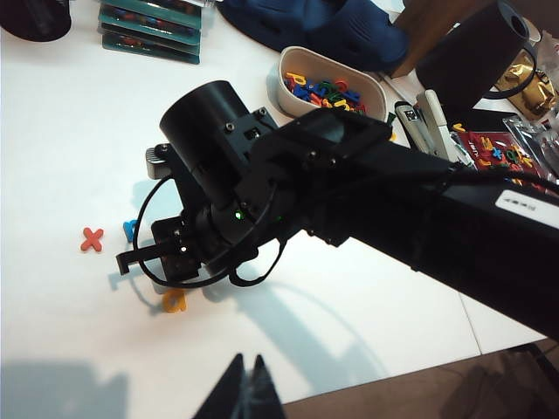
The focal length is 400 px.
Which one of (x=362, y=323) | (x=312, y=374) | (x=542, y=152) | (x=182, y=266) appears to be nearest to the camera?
(x=182, y=266)

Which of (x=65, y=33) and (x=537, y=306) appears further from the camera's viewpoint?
(x=65, y=33)

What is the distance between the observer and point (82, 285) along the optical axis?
39.5 cm

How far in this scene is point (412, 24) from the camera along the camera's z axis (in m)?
0.690

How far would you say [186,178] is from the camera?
0.337m

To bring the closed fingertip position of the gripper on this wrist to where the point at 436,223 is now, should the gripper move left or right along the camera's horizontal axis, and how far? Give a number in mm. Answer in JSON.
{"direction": "right", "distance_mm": 76}

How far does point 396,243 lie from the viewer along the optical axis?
189 millimetres

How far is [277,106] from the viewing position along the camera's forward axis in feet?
2.009

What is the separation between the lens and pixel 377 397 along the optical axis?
4.119 feet

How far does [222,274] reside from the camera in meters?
0.363

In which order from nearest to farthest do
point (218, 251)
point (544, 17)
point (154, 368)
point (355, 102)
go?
1. point (218, 251)
2. point (154, 368)
3. point (355, 102)
4. point (544, 17)

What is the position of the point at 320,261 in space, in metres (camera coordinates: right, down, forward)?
(0.044, 0.067, 0.518)

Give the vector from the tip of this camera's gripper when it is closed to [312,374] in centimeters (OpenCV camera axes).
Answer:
(3.8, 14.6, 35.2)

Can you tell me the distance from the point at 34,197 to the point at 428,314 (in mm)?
502

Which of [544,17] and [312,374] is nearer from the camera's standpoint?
[312,374]

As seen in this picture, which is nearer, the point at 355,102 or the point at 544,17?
the point at 355,102

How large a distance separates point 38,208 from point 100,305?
0.396 feet

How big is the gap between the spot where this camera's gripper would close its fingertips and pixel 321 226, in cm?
12.4

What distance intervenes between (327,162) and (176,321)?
292 millimetres

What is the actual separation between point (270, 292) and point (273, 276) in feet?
0.070

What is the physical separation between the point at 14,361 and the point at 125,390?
9.8 centimetres

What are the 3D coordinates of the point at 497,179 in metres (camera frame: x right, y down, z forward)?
(0.096, -0.014, 0.183)

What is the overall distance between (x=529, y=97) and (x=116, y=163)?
89.6 cm

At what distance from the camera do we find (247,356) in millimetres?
428

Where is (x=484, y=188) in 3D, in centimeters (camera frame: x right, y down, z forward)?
(8.7, -1.0, 17.5)

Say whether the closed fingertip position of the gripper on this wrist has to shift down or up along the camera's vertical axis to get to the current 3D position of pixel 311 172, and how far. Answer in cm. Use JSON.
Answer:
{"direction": "up", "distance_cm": 5.8}

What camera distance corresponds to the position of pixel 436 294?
57.1cm
